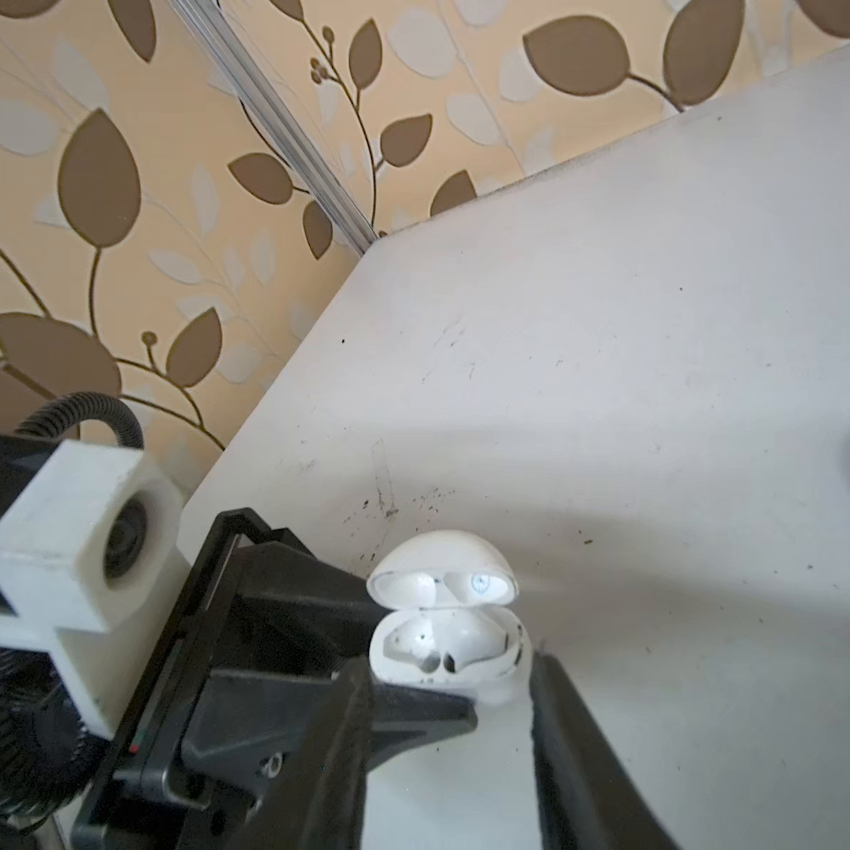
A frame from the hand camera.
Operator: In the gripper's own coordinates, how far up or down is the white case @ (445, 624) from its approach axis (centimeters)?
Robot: It's 2.4 centimeters down in the gripper's frame.
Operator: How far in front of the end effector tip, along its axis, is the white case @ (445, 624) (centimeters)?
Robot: It's 3.6 centimeters.
